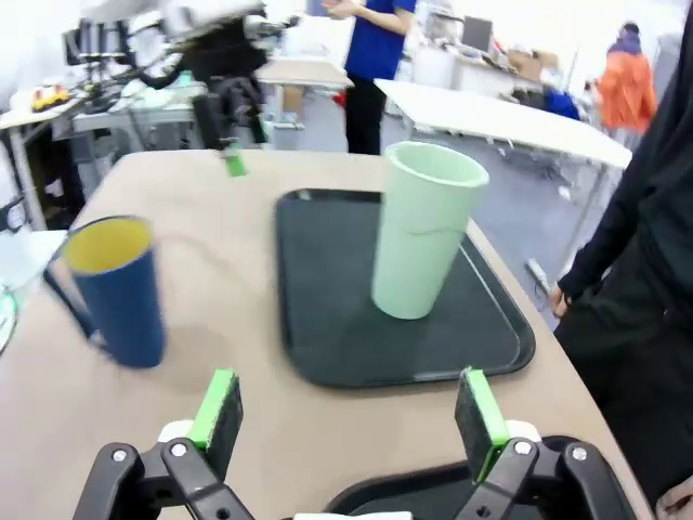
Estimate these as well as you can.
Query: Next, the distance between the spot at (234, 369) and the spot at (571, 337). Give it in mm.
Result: About 466 millimetres.
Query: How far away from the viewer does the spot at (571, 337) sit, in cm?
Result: About 50.9 centimetres.
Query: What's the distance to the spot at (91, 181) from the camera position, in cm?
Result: Roughly 151.3 centimetres.
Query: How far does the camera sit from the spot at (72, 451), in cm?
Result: Depth: 22.9 centimetres.
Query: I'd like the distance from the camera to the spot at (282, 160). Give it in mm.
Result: Roughly 673 millimetres from the viewpoint.
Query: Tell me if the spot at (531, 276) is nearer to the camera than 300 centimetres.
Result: yes
